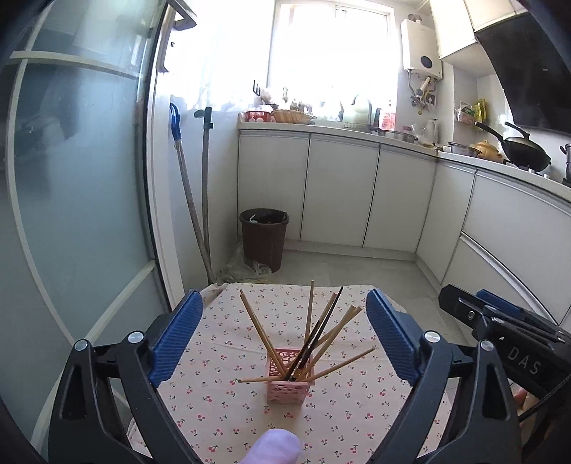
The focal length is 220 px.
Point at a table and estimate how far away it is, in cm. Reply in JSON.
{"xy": [357, 410], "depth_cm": 29.5}
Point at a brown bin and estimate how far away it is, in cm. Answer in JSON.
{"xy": [264, 237], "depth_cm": 106.0}
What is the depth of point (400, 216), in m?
1.224
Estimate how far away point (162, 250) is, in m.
0.406
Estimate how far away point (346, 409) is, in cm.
30.1
